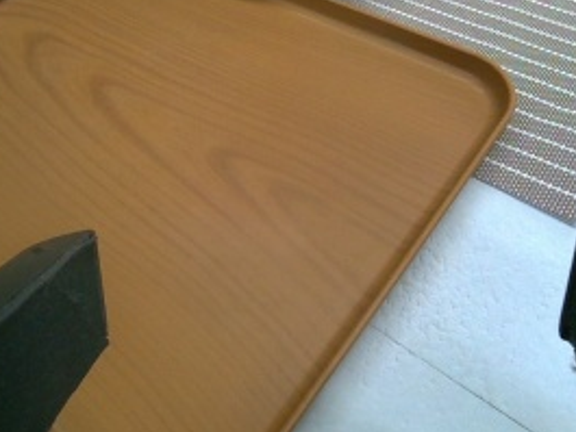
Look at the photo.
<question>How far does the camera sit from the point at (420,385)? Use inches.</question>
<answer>Approximately 7.0 in.</answer>
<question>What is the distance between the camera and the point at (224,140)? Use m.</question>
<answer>Approximately 0.246 m.</answer>
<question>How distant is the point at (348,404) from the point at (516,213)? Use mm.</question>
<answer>Approximately 114 mm.</answer>
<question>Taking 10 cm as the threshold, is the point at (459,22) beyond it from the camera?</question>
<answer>Yes.</answer>
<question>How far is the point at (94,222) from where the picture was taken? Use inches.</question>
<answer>Approximately 8.9 in.</answer>
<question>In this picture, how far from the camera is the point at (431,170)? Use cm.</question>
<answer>Approximately 22.5 cm.</answer>
